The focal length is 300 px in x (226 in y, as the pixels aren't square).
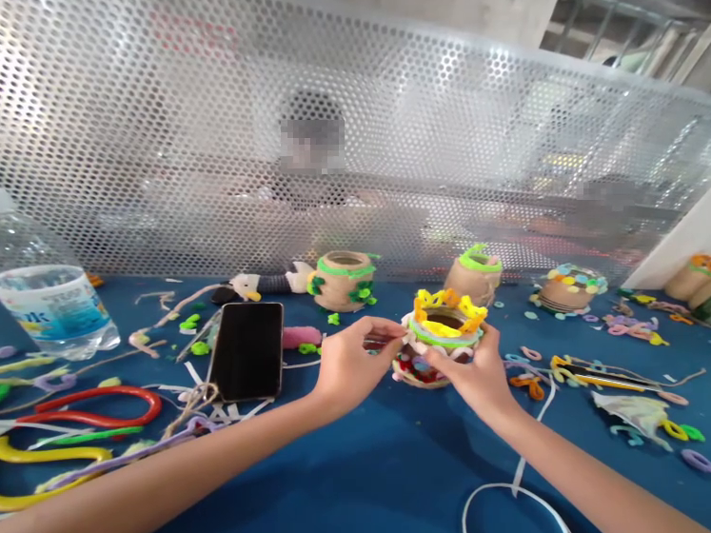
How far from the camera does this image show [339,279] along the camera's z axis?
1.517 feet

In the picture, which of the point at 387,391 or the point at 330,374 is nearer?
the point at 330,374

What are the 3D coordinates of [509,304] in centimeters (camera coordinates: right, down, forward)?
(32.5, 10.5, 59.7)

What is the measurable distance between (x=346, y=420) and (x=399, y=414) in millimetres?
59

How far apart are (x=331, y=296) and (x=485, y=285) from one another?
0.266 metres

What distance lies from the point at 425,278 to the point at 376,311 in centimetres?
20.1

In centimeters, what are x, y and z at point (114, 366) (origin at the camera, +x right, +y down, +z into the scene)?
(-27.8, 15.5, 36.9)

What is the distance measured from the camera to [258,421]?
0.228 meters

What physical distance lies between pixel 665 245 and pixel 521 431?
31.43 inches

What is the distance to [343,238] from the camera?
72.6cm

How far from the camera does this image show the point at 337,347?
270mm

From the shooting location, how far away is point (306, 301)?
53.3cm

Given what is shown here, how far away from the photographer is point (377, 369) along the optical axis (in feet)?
0.870

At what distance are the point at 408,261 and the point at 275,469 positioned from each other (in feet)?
1.864

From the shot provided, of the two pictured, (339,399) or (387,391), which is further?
(387,391)

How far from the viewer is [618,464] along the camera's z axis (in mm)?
268

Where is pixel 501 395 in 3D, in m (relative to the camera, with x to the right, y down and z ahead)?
(0.134, 0.156, 0.249)

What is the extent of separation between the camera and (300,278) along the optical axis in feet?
1.799

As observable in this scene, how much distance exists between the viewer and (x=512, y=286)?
0.696m

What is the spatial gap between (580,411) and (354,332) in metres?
0.332
